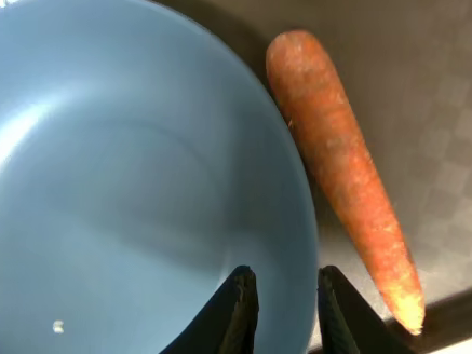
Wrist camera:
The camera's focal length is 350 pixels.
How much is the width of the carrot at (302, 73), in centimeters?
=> 2.2cm
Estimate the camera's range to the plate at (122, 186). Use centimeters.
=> 14.8cm
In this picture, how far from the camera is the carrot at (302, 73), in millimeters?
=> 138mm
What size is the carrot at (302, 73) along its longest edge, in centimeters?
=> 13.1cm
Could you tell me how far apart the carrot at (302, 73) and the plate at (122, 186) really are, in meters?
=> 0.089m
